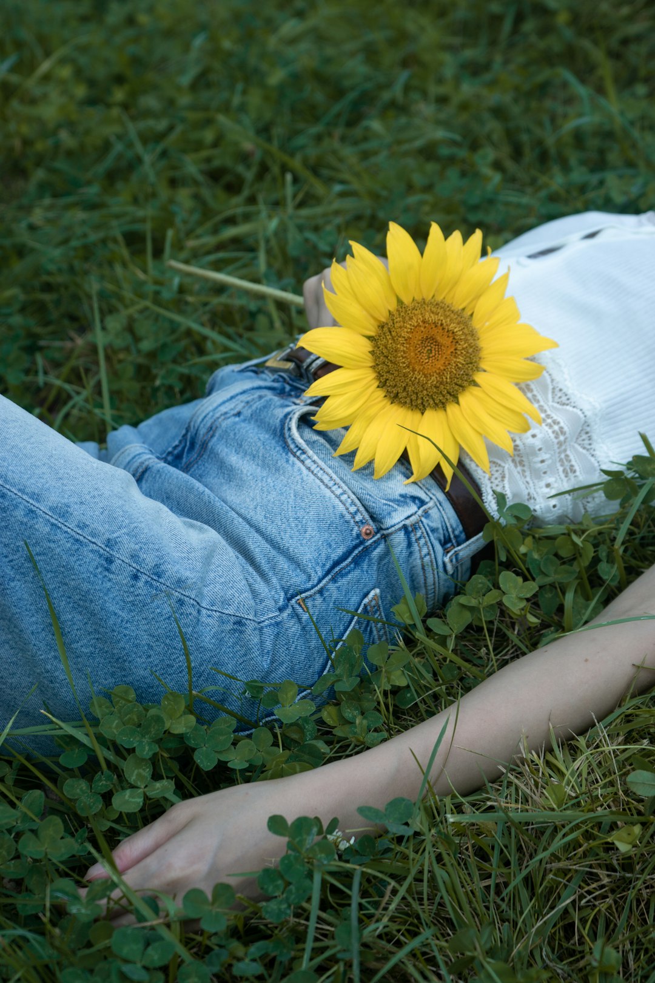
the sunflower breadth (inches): 6.8
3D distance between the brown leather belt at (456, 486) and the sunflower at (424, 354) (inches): 4.1
